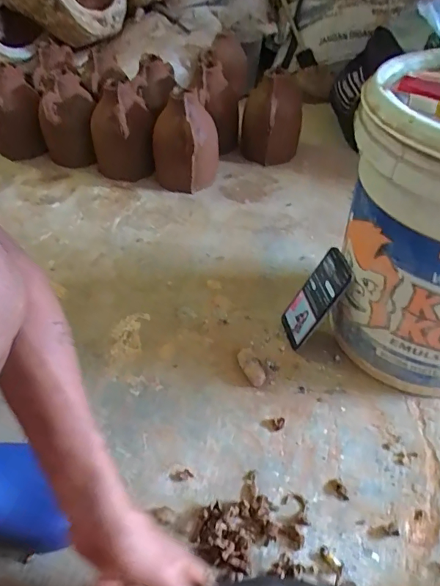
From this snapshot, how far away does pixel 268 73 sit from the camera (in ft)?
3.329

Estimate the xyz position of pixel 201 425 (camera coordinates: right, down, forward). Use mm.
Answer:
(-26, 182, 580)

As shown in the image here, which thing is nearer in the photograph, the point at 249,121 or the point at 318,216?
the point at 318,216

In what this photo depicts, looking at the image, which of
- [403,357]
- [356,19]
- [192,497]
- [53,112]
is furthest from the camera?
[356,19]

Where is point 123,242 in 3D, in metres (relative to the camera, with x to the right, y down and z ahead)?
(-0.194, -0.101, 0.856)

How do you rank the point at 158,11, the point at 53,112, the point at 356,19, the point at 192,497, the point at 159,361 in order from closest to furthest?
the point at 192,497 < the point at 159,361 < the point at 53,112 < the point at 356,19 < the point at 158,11

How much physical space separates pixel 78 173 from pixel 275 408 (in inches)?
29.74

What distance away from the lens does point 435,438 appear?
570 mm

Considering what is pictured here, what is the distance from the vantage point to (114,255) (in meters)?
0.828

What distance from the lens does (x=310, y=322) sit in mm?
640

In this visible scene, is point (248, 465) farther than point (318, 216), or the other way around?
point (318, 216)

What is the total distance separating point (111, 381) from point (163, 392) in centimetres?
8.0

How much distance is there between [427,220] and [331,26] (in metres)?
1.229

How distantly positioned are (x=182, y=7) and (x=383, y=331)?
1.370 metres

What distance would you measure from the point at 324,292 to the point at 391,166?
22.4 cm

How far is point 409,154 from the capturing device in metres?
0.415

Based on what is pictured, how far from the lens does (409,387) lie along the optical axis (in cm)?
60.9

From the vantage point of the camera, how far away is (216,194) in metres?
0.979

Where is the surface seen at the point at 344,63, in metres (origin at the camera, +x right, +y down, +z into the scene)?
(0.368, -0.681, 1.257)

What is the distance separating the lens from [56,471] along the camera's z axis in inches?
14.27

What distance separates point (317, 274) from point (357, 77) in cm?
74.2

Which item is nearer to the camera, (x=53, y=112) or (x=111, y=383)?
(x=111, y=383)

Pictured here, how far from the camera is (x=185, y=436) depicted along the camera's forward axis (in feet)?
1.867
